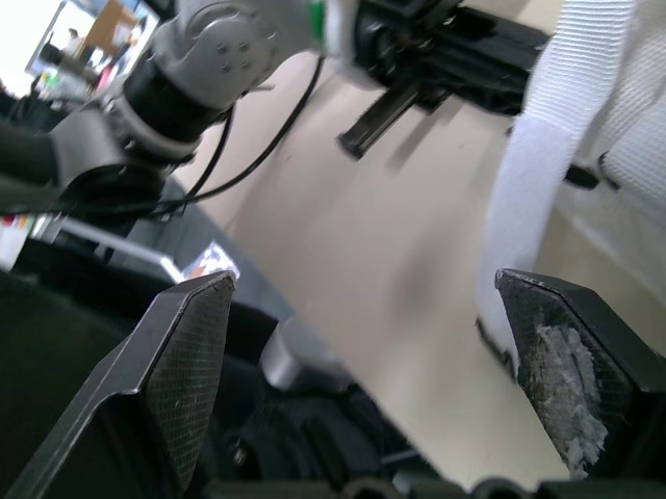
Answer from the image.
Query: Quick one: depth of point [498, 265] in cm? Say it as you would aloud.
Result: twelve centimetres
Query: I want to know how far the loose white strap at [535, 197] is from the camera. (in cm) Say it as you would aloud.
Result: eleven centimetres
Query: From the camera, how far is point [395, 424] in cm? Say it as you would aloud.
Result: twenty centimetres
Query: Which is closest to the camera between point [267, 187] and point [413, 279]?
Result: point [413, 279]
Query: How far into the scene is point [190, 102], counting from the camera in cm? Say it as you would aloud.
Result: twenty-three centimetres
